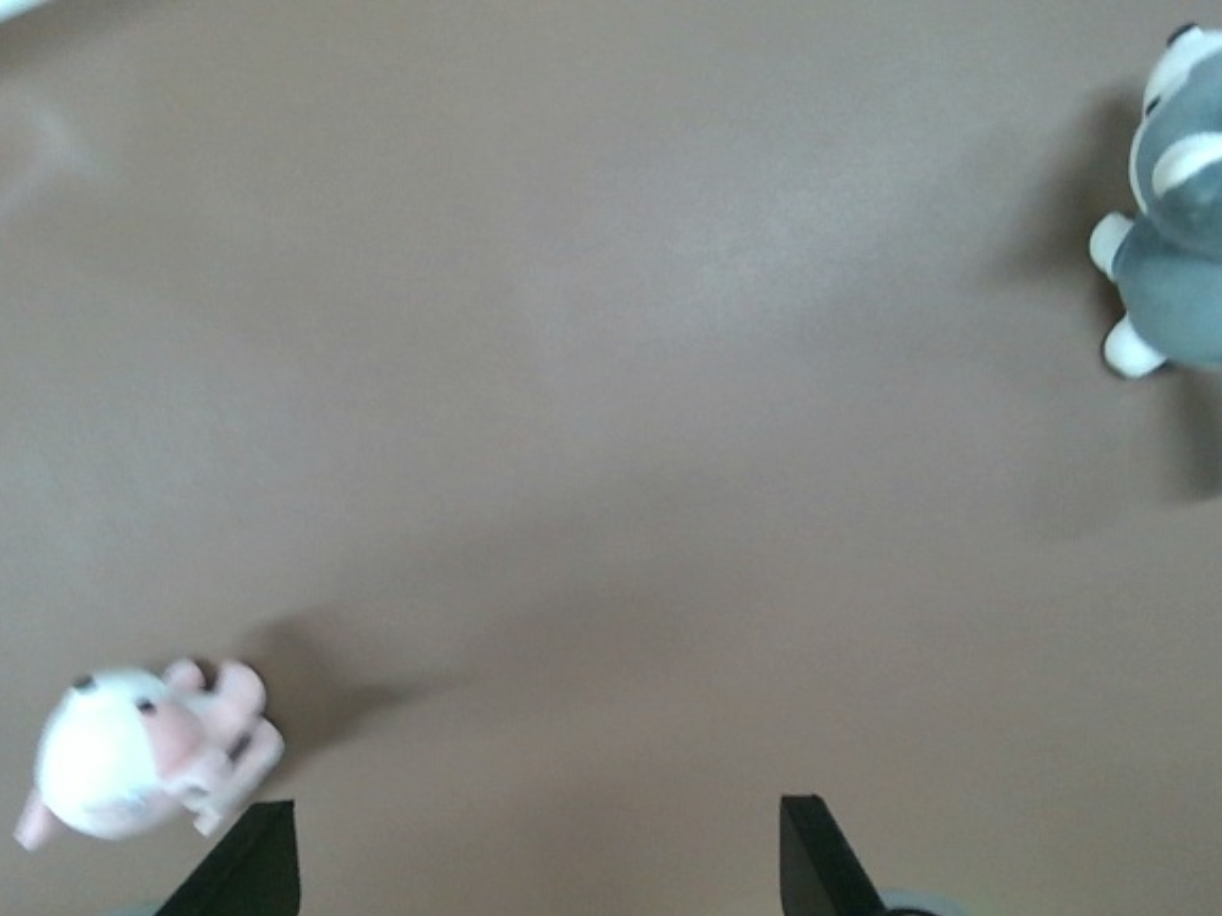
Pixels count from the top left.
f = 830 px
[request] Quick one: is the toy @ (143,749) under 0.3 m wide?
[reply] Yes
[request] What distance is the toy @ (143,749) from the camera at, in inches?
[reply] 22.1 in
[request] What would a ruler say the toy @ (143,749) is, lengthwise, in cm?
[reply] 17.7 cm
